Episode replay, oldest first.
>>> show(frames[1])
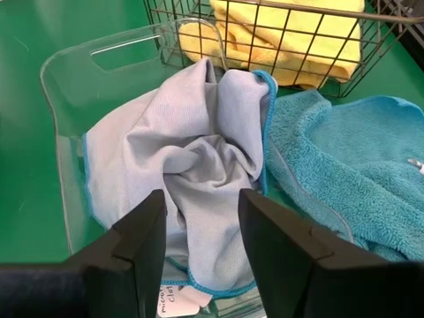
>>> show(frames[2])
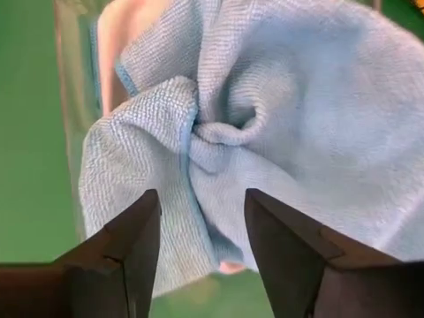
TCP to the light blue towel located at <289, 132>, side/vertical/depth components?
2.1 in to the right, 0.5 in up, 2.4 in forward

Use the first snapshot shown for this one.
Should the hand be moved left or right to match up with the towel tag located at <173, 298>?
Left

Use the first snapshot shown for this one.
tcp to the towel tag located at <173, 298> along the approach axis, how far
Roughly 3.6 in

